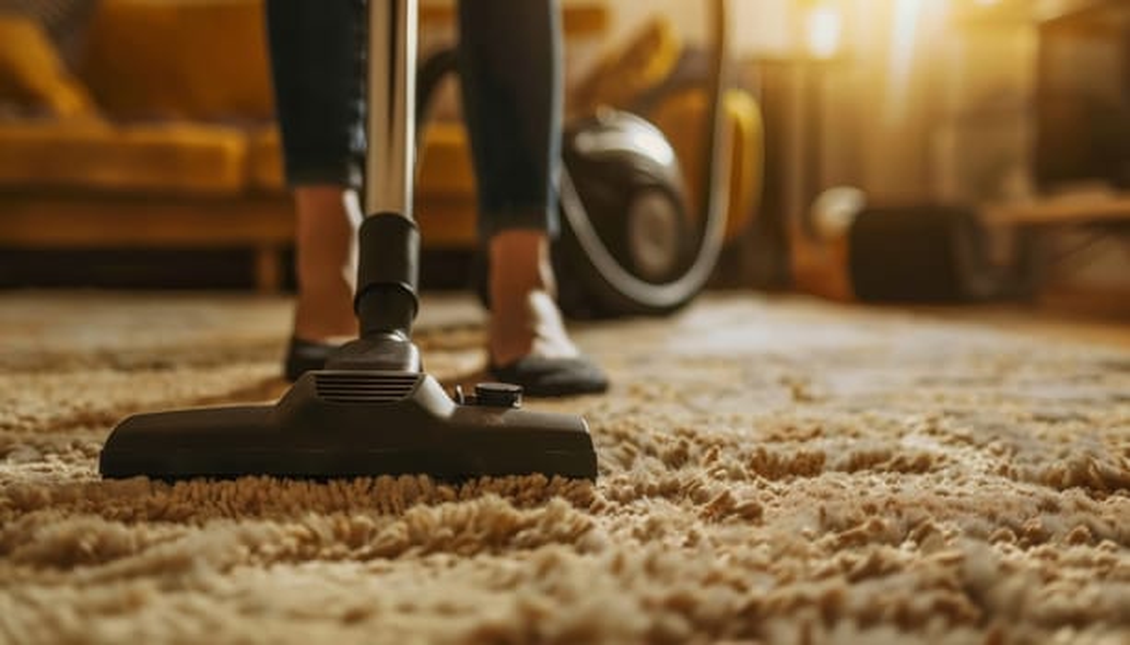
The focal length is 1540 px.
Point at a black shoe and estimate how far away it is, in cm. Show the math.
Pixel: (553, 376)
Endpoints: (491, 371), (607, 380)
Size in the image = sqrt((607 - 491)^2 + (380 - 371)^2) = 116 px
Real size ≈ 10.0 cm
Depth = focal length * real size / size in the image = 1540 * 10.0 / 116 = 132.8 cm
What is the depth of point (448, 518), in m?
0.926
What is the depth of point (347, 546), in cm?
91.1
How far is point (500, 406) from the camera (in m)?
1.011
